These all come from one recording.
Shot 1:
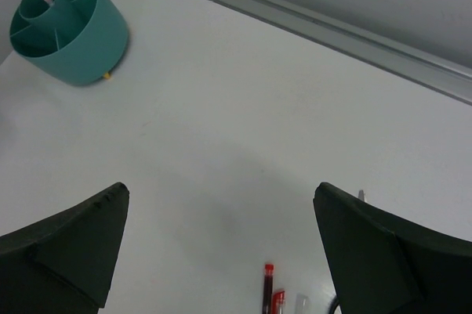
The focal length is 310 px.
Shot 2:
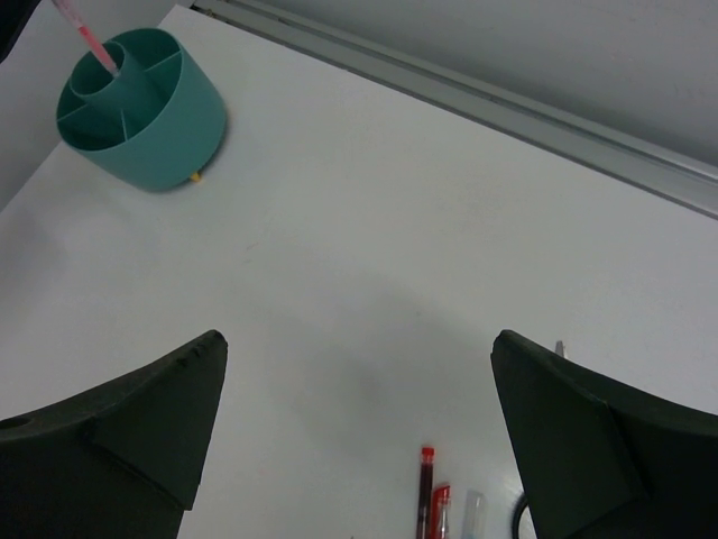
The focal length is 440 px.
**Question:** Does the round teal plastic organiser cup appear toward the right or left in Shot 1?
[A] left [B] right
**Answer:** [A] left

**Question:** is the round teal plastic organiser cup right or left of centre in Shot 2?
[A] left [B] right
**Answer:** [A] left

